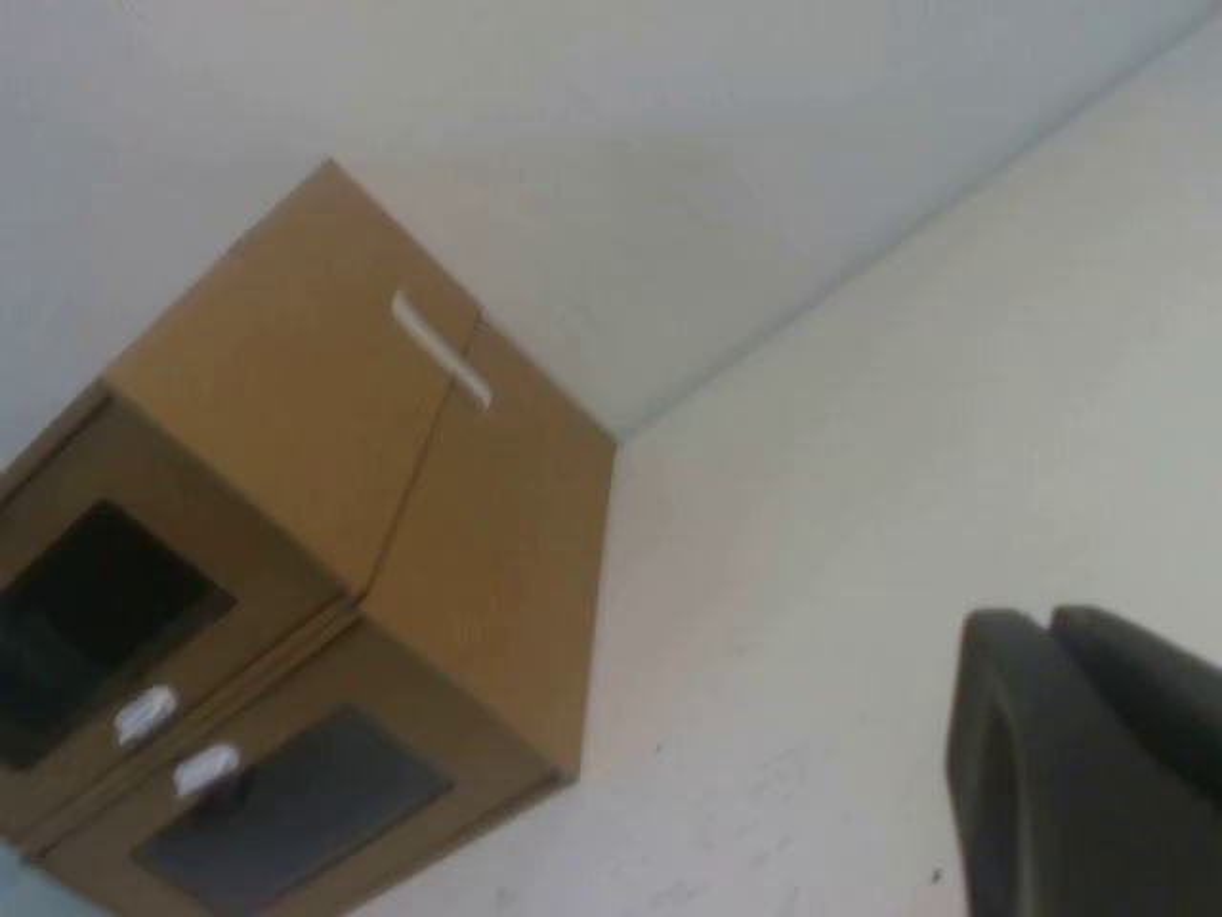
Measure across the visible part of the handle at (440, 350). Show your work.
Actual size: about 8.6 cm
Endpoints: (393, 300), (490, 403)
Apparent size = sqrt((490 - 393)^2 + (403 - 300)^2) = 141 px
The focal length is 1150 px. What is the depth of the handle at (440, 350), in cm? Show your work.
Depth = focal length * actual size / apparent size = 1150 * 8.6 / 141 = 70.1 cm
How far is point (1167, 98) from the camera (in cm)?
63.7
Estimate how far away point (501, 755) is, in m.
0.55
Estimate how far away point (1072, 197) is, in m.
0.63
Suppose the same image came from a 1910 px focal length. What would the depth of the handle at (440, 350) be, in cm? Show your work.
Depth = focal length * actual size / apparent size = 1910 * 8.6 / 141 = 116.5 cm
